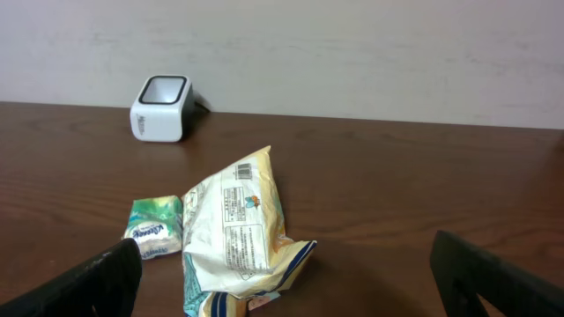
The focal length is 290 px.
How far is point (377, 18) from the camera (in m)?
0.500
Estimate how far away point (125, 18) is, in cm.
53.6
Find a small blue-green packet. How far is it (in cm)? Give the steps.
Position in the image: (153, 229)
Endpoints: (127, 227), (181, 227)
Size in the image = 181 - 127 = 54 px
Physical size: about 5.1 cm
Distance = focal length * physical size / size in the image = 290 * 5.1 / 54 = 27.4 cm
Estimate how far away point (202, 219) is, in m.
0.265
